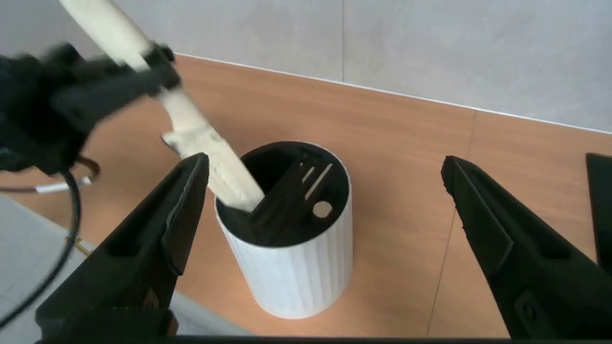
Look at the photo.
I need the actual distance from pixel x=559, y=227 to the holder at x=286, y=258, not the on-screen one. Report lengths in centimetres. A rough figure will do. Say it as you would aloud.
Forty-four centimetres
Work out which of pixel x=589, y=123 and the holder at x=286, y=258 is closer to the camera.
The holder at x=286, y=258
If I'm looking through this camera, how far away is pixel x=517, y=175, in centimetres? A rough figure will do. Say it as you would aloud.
Fifty-four centimetres
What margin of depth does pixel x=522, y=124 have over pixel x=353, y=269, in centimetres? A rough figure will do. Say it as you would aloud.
Sixteen centimetres
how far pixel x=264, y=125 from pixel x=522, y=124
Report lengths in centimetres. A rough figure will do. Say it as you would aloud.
Fifty-five centimetres
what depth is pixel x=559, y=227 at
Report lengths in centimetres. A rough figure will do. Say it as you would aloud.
Forty-seven centimetres
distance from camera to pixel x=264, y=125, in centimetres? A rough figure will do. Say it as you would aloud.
Seventy-two centimetres
